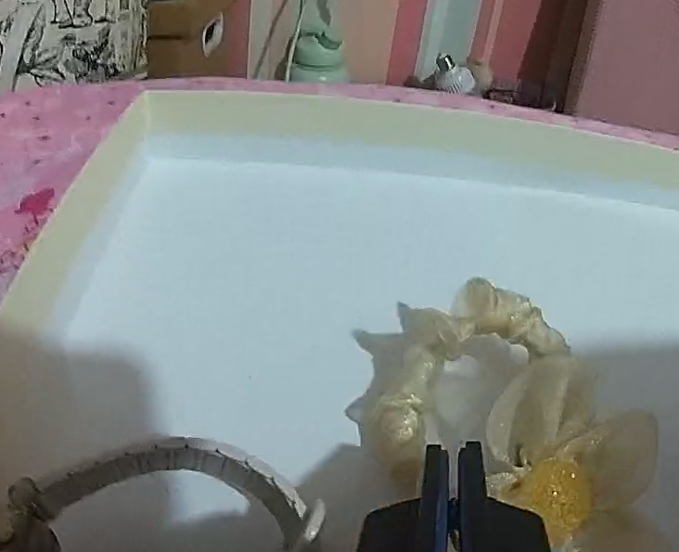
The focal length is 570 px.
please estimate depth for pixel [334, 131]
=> approximately 239 mm
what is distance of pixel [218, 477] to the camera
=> approximately 135 mm
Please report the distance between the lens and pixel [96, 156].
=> approximately 188 mm
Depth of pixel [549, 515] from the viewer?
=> approximately 118 mm
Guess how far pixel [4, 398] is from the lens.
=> approximately 129 mm
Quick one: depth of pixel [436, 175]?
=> approximately 247 mm
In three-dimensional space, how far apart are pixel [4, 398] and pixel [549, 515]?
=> approximately 140 mm
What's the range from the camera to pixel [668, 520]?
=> approximately 130 mm
